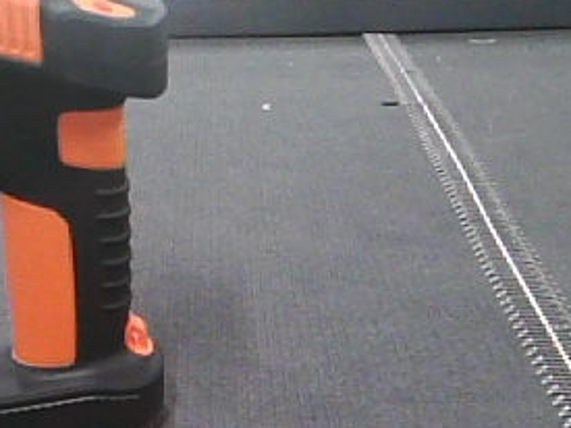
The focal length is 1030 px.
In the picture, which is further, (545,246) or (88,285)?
(545,246)

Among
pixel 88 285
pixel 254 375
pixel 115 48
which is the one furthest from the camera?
pixel 254 375

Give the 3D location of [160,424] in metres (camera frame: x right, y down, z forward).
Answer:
(-0.046, 0.078, 0.376)

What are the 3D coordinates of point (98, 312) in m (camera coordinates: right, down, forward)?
(-0.064, 0.034, 0.348)

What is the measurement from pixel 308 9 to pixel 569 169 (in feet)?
1.205

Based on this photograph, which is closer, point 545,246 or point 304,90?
point 545,246

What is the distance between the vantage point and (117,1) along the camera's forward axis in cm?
31.0

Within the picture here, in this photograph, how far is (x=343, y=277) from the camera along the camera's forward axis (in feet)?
1.605

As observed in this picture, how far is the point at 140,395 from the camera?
353mm

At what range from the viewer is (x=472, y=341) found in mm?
436

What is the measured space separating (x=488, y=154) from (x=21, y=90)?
393 mm

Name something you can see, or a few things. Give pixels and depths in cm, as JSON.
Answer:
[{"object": "metal zip-like strip", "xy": [542, 337], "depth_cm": 44.0}]

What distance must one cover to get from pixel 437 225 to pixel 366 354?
14.0 centimetres

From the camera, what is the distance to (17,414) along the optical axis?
1.132 ft

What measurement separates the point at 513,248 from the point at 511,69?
32.2cm

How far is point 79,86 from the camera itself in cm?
30.4

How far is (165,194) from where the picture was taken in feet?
1.908

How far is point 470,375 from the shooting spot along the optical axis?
1.354 ft
